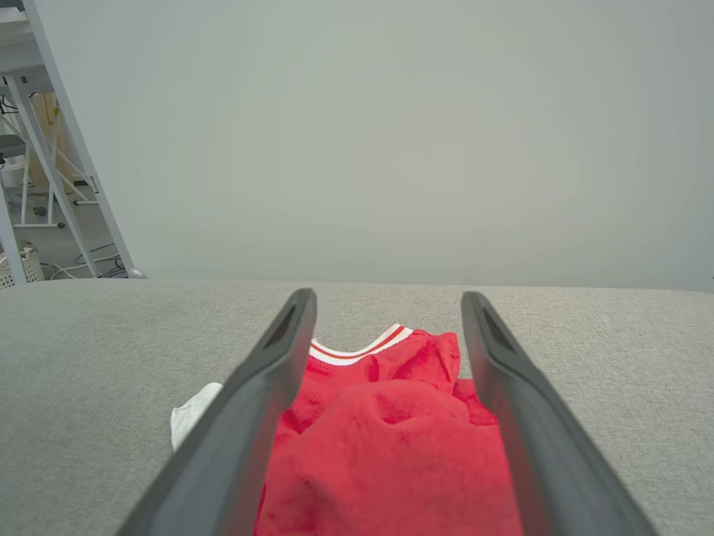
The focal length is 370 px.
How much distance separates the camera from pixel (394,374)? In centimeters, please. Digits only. 22.6
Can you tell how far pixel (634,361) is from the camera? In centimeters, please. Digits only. 28.9
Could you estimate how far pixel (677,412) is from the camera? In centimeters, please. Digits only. 24.0
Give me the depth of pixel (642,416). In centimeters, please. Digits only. 24.0
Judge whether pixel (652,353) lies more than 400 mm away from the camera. no
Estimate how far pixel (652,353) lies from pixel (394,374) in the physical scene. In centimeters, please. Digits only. 23.9
